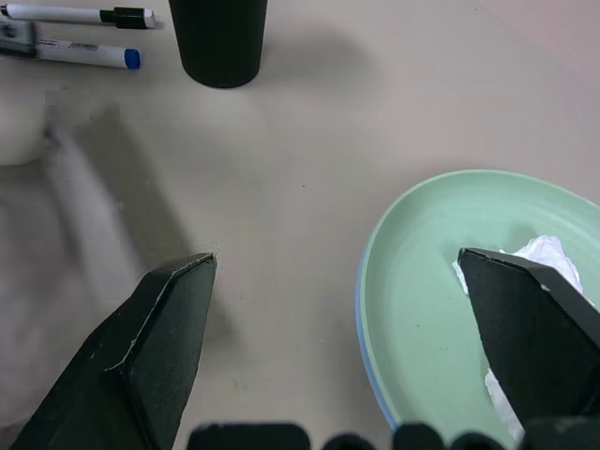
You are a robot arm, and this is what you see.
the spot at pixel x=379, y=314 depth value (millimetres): 188
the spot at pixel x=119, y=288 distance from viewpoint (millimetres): 177
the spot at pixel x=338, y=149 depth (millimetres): 252
